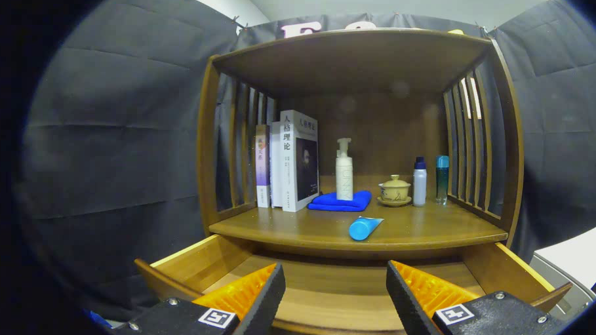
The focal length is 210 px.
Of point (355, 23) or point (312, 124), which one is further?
point (355, 23)

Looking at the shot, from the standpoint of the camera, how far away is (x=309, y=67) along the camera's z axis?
426 mm

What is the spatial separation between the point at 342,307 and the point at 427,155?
51.5 cm

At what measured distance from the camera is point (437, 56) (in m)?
0.294

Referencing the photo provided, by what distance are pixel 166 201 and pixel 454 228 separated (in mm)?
990

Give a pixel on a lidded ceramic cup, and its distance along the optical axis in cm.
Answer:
(395, 190), 46.4 cm

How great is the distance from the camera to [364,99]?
1.996 ft

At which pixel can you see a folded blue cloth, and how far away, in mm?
[335, 204], 482 mm

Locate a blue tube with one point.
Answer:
(364, 227)

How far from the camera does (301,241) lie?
1.005 ft

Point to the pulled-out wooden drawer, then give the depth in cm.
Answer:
[326, 304], 27.3 cm

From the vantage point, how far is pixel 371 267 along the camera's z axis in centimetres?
37.5

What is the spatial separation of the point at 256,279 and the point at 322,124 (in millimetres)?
592

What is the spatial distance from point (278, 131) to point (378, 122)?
300 mm

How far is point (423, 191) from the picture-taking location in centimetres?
44.8

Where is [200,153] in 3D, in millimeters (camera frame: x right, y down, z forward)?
(-174, -29, 353)

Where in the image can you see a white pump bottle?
(344, 173)

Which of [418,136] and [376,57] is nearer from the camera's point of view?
[376,57]

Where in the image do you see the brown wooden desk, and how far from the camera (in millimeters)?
[431,229], 295 millimeters

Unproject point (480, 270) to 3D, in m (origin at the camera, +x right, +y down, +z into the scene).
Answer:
(0.307, 0.207, 0.227)

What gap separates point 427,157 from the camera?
0.544 meters

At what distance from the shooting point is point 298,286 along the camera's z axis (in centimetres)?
33.1

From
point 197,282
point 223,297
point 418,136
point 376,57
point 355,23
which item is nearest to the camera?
point 223,297
